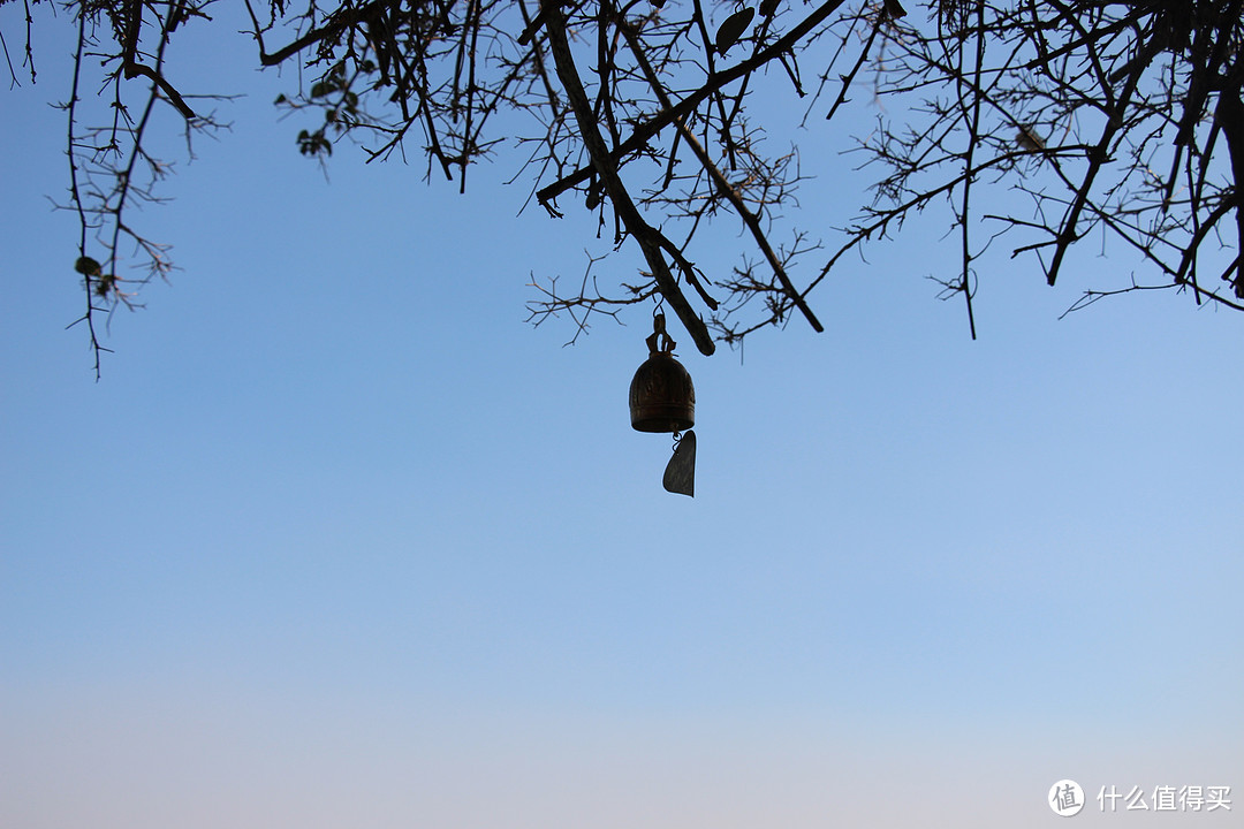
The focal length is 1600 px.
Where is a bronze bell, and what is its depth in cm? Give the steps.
Pixel: (662, 388)
Opposite edges: (658, 313), (664, 431)
Size in the image = √((664 - 658)² + (431 - 313)²) = 118 px
Actual size ≈ 12.5 cm
Depth = focal length × actual size / size in the image = 1600 × 12.5 / 118 = 169.5 cm
